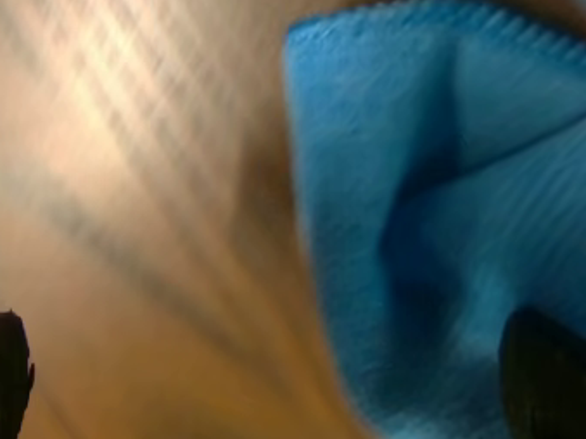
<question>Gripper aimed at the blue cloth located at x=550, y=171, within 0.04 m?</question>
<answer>No</answer>
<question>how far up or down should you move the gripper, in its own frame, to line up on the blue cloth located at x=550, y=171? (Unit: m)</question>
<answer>It's 0.026 m up.</answer>
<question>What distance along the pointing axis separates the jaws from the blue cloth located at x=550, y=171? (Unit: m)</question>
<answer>It's 0.018 m.</answer>
